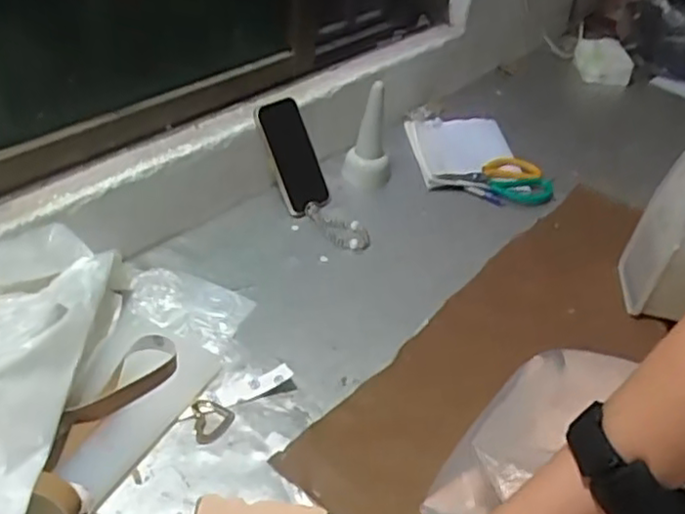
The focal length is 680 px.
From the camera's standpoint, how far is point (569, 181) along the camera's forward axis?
108.6 cm

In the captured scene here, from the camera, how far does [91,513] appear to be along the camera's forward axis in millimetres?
573

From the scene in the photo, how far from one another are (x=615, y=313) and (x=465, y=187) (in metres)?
0.29

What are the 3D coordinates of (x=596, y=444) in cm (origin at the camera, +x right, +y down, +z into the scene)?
(15.1, 11.2, 41.5)

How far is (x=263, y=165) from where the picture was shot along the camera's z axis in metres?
0.96

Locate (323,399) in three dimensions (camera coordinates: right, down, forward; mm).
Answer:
(-20, 150, 720)

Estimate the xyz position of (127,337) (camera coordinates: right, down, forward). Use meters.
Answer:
(-0.228, 0.085, 0.716)

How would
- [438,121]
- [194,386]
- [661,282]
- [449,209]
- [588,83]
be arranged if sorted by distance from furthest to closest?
[588,83], [438,121], [449,209], [661,282], [194,386]

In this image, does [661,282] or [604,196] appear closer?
[661,282]

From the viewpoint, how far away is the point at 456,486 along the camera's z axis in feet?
2.06

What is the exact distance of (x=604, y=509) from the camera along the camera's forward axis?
411 millimetres

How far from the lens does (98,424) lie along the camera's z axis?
0.63 m

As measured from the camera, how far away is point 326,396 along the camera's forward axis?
0.72 meters

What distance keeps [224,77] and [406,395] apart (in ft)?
1.59

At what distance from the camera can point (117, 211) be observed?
0.82 m

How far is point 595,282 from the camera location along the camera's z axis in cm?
89.9

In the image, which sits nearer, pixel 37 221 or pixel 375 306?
pixel 37 221

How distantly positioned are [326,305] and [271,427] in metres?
0.23

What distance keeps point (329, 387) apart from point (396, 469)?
0.12 meters

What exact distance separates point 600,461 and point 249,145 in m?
0.66

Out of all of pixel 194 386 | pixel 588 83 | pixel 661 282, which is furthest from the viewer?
pixel 588 83

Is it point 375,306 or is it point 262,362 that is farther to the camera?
point 375,306

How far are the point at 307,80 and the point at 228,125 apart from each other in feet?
0.56
